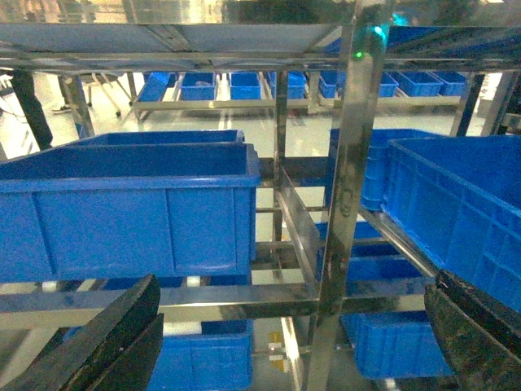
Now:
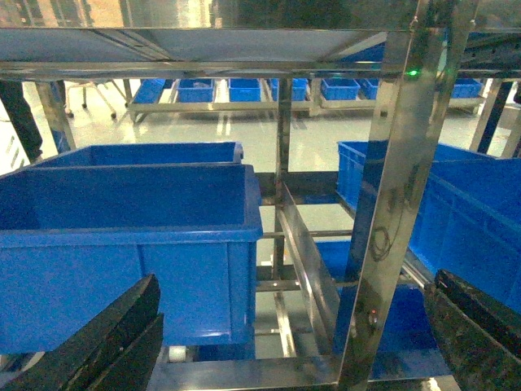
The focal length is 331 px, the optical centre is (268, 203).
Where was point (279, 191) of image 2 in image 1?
[277, 173]
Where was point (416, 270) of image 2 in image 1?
[392, 232]
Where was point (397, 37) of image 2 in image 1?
[347, 29]
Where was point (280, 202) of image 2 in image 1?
[278, 184]
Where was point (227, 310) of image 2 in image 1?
[232, 246]
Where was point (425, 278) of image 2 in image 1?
[399, 236]
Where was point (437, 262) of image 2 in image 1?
[407, 221]
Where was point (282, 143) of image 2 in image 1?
[279, 133]
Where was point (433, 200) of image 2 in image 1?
[402, 168]
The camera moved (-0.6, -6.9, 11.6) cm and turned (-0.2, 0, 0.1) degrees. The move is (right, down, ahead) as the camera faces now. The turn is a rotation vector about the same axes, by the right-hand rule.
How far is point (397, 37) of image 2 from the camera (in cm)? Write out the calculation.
Same point in image 1: (347, 29)
Lens distortion: small
Without the rotation = (347, 29) rotated by (0.2, 0, -0.1) degrees = (347, 27)
Shift in x = 347 - 397 = -50 px
Pixels from centre = 347 - 268 = 79 px
Depth = (focal length * move right - pixels from centre * move ahead) / shift = (331 * (-0.6) - 79 * 11.6) / (-50) = (-198.6 - 916.4) / (-50) = -1115 / (-50) = 22.3 cm
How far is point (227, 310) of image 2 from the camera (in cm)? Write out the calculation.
Same point in image 1: (232, 246)
Lens distortion: small
Without the rotation = (232, 246) rotated by (0.2, 0, -0.1) degrees = (232, 245)
Shift in y = 245 - 310 = -65 px
Pixels from centre = 245 - 203 = 42 px
Depth = (focal length * move down - pixels from centre * move ahead) / shift = (331 * (-6.9) - 42 * 11.6) / (-65) = (-2283.9 - 487.2) / (-65) = -2771.1 / (-65) = 42.6 cm
